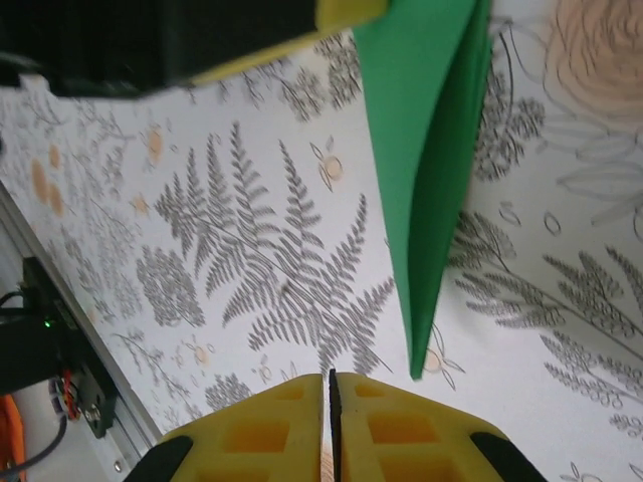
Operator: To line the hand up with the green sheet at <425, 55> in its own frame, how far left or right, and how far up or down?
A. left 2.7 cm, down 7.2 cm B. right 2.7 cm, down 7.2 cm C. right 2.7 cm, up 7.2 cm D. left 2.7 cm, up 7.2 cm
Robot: C
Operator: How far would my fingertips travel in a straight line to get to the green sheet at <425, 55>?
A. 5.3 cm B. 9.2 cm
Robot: B
